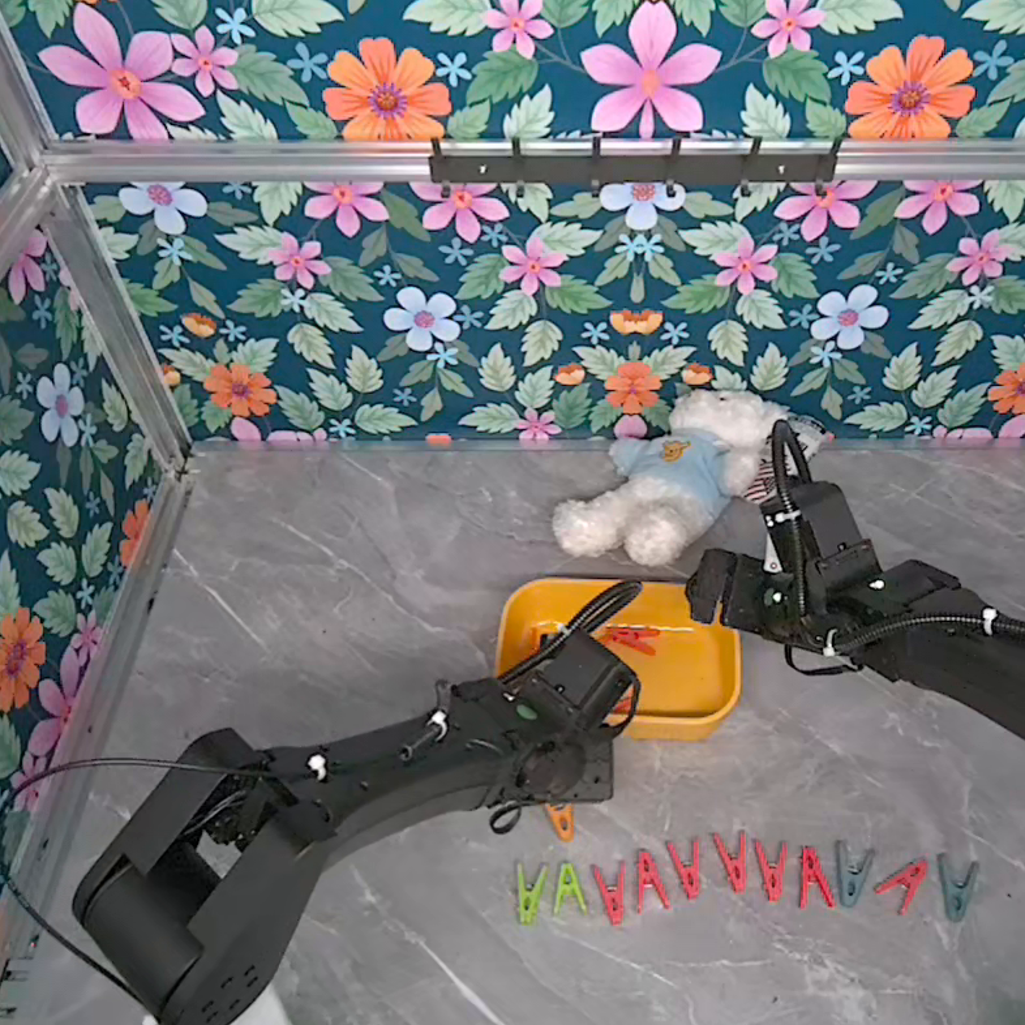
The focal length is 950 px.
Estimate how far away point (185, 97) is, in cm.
91.1
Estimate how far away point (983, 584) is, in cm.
108.9
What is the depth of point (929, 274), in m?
1.081
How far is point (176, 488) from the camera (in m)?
1.227
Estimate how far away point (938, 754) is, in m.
0.962
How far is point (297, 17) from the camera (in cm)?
85.7
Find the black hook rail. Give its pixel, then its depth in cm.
(519, 170), 93.6 cm
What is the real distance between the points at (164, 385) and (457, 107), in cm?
53.2
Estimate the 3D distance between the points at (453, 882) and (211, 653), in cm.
37.2
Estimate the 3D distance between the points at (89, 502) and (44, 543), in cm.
9.7
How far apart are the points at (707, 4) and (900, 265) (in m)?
0.370
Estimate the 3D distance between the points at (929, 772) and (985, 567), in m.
0.282
